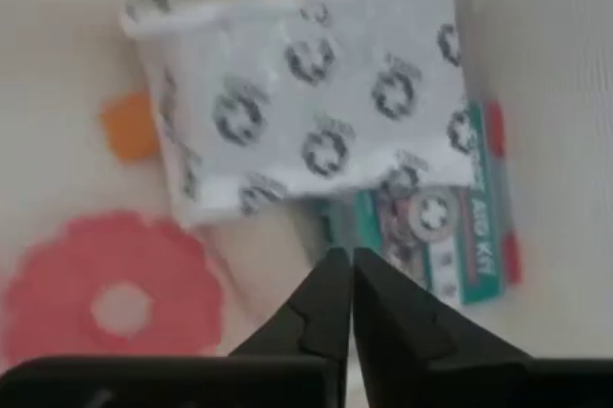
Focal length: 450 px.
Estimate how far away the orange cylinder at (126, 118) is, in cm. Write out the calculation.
True size ≈ 4.1 cm
Edge pixels: (120, 94), (137, 159)
Size in pixels = √((137 − 120)² + (159 − 94)²) = 67 px
Distance = focal length × true size ÷ size in pixels = 450 × 4.1 ÷ 67 = 27.5 cm
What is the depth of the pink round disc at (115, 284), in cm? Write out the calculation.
True size ≈ 12.7 cm
Edge pixels: (4, 291), (216, 279)
Size in pixels = √((216 − 4)² + (291 − 279)²) = 212 px
Distance = focal length × true size ÷ size in pixels = 450 × 12.7 ÷ 212 = 27.0 cm
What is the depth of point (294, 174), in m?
0.235
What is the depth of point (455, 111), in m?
0.254
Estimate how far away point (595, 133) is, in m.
0.247
